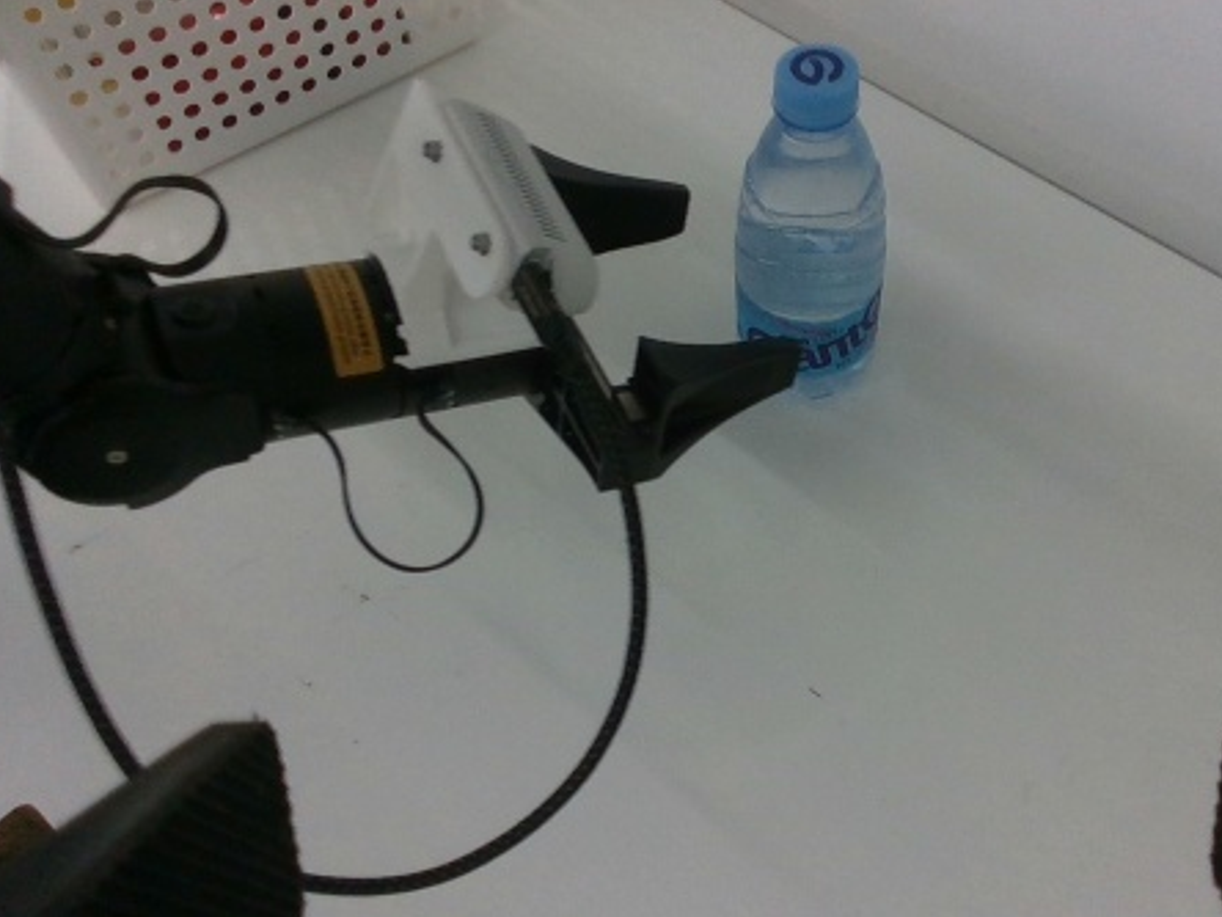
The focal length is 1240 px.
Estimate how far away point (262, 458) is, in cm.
56.3
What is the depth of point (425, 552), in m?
0.535
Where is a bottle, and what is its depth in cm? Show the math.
Location: (810, 229)
Edges: (738, 221), (884, 221)
Span in pixels = 884 − 738 = 146 px
Physical span ≈ 6.0 cm
Depth = focal length × physical span ÷ span in pixels = 1240 × 6.0 ÷ 146 = 51.0 cm
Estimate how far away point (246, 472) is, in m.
0.560
